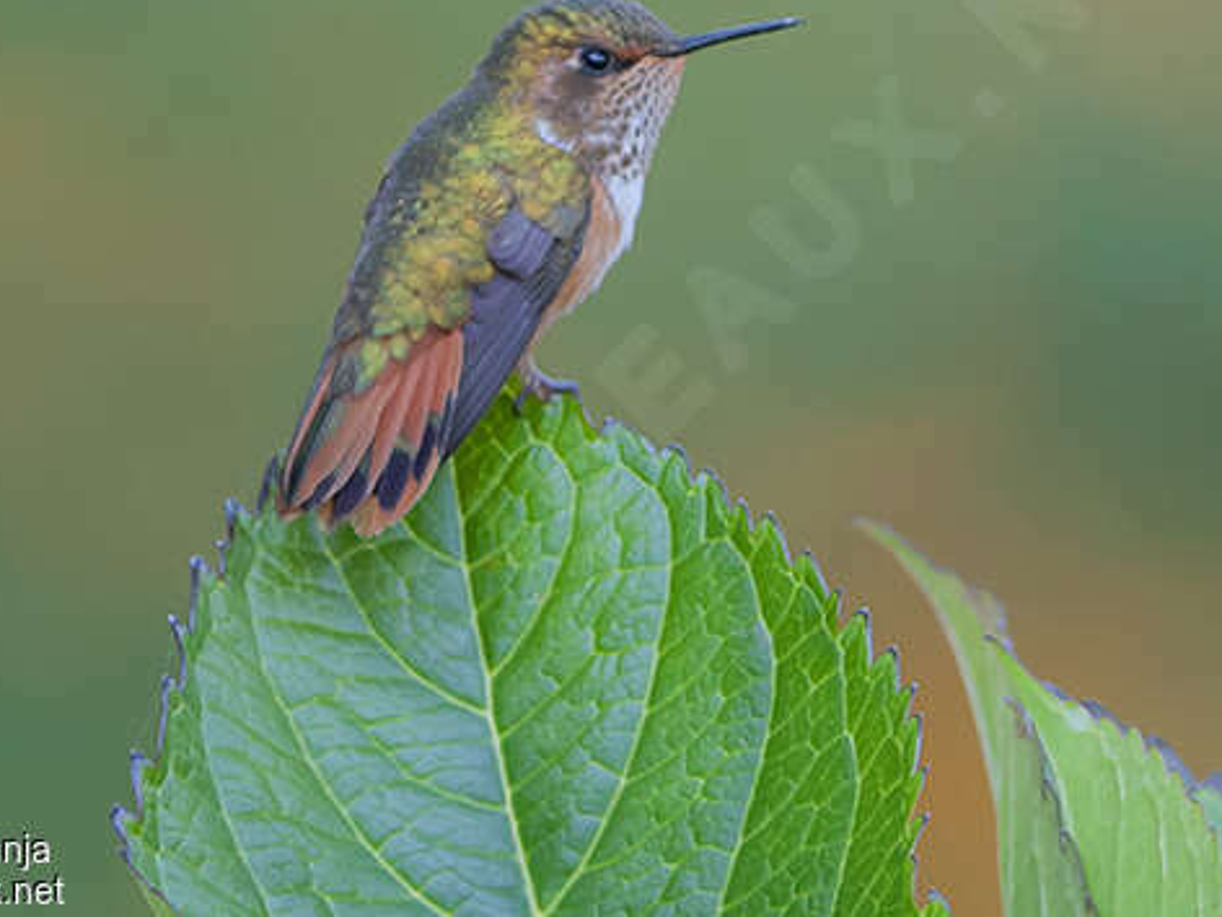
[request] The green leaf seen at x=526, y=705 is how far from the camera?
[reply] 27.1 centimeters
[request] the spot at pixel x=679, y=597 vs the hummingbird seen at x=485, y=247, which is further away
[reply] The hummingbird seen at x=485, y=247
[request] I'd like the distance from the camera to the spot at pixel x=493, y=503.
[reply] 28.7 centimeters
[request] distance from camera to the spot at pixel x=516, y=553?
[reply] 28.2 centimeters
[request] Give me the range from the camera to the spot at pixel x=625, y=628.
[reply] 27.1 centimeters
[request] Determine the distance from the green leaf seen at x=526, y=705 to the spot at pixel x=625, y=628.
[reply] 1.1 centimeters
